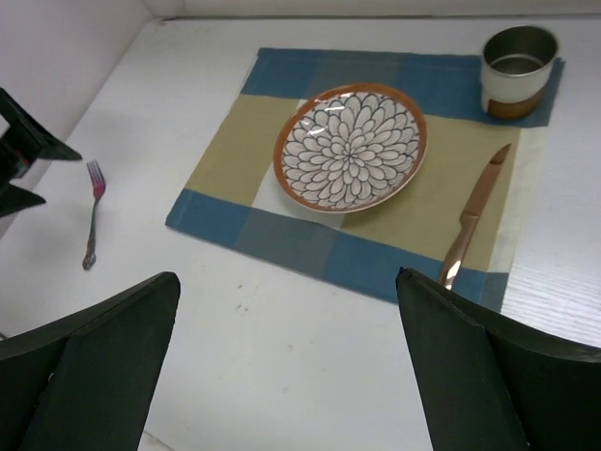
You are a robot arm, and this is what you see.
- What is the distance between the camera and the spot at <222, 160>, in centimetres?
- The spot at <222, 160> sits about 60.3 cm away.
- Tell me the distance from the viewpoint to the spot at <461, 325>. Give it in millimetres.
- Its depth is about 90 mm.
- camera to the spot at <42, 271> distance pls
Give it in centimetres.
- It's about 64.0 cm away.
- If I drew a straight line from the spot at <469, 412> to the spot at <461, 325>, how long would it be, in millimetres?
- About 20 mm apart.
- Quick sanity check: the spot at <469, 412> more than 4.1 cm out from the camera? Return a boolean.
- True
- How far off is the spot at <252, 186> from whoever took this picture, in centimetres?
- 56.1 cm or so.
